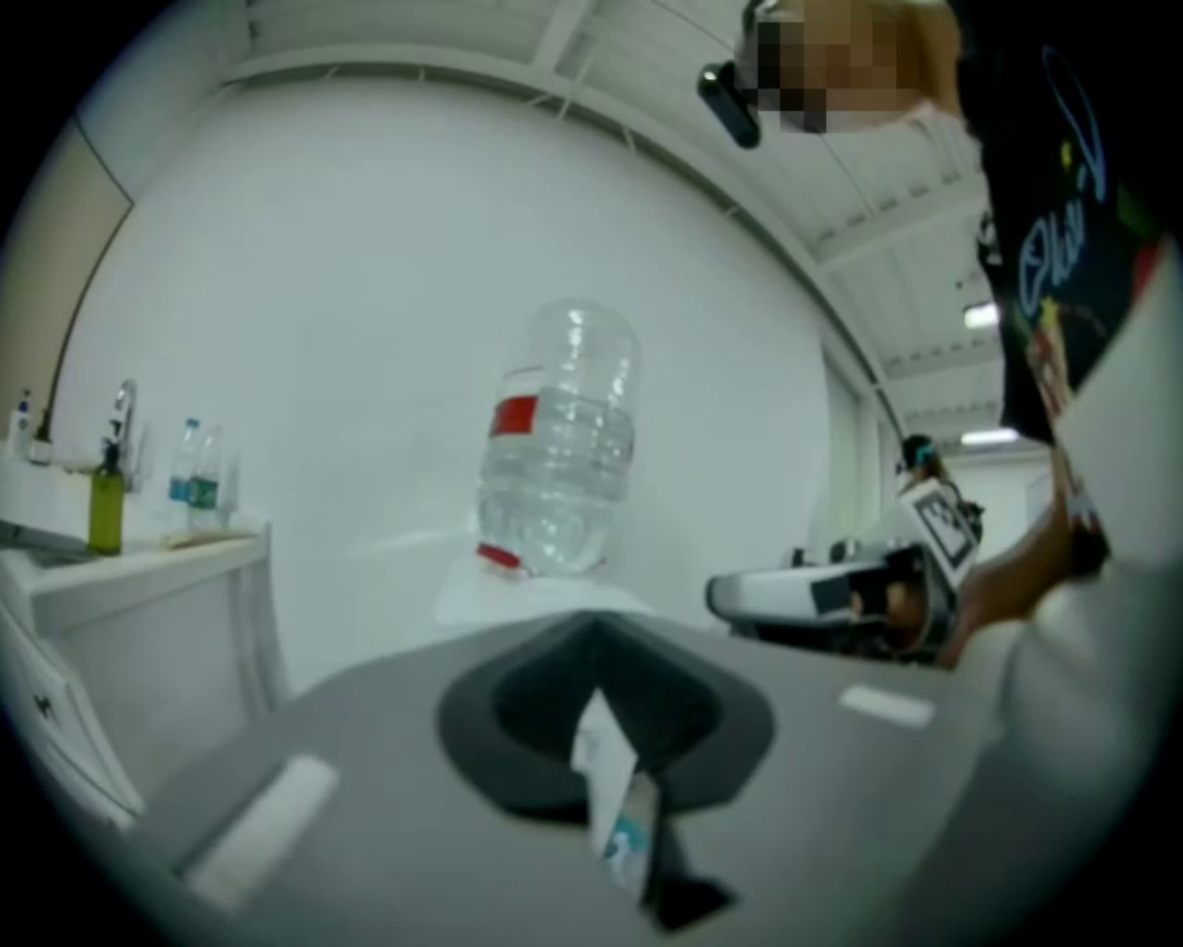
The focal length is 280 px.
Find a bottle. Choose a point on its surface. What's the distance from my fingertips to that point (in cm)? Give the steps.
Where the fingertips would meet: at (613, 599), depth ≈ 11.0 cm
Bottle: at (561, 435), depth ≈ 38.4 cm
Forward = object depth - fingertip depth = 38.4 - 11.0 = 27.4 cm
Right of the fingertips ≈ -5.5 cm
Down from the fingertips ≈ -10.4 cm
Straight-line distance = sqrt(forward^2 + right^2 + down^2) = sqrt(27.4^2 + (-5.5)^2 + (-10.4)^2) = 29.8 cm
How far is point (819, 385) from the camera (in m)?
1.43
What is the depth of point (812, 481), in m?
1.30
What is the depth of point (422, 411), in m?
0.55
